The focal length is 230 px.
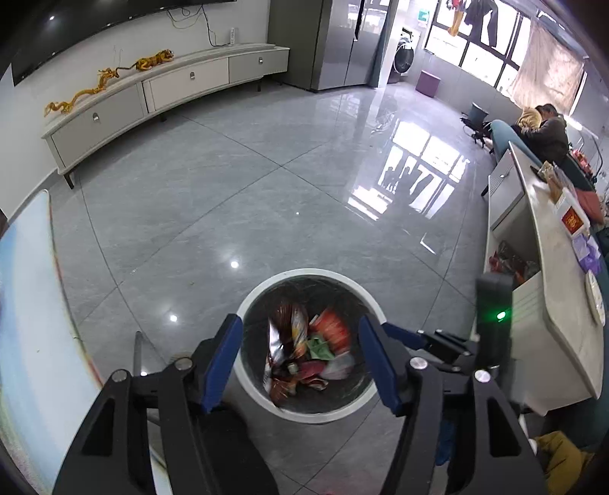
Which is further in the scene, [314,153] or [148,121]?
[148,121]

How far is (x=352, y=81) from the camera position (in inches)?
68.67

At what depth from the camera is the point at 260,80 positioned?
1514mm

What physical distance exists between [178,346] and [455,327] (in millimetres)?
871

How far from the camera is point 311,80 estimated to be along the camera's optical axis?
1.496 metres

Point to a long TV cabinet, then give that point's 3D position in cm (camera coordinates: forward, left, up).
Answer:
(160, 91), at (92.5, 82.7, 96.8)

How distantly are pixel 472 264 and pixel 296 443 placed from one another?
3.119ft

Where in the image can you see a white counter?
(552,289)

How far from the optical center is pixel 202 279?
25.58 inches

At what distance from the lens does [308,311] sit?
19.18 inches

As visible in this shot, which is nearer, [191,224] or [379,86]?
[191,224]

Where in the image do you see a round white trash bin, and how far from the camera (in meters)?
[263, 289], 0.368 meters

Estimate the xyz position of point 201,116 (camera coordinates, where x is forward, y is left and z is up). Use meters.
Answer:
(1.214, 0.645, 0.903)

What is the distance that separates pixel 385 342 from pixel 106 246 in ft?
3.158

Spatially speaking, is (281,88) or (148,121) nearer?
(148,121)

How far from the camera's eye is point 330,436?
459 mm

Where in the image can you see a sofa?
(503, 137)

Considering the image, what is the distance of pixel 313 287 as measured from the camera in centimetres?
41.6

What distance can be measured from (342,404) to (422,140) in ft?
5.719

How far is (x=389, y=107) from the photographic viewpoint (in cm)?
169.8

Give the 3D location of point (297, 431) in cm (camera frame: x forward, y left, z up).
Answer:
(45.9, 1.0, -43.0)
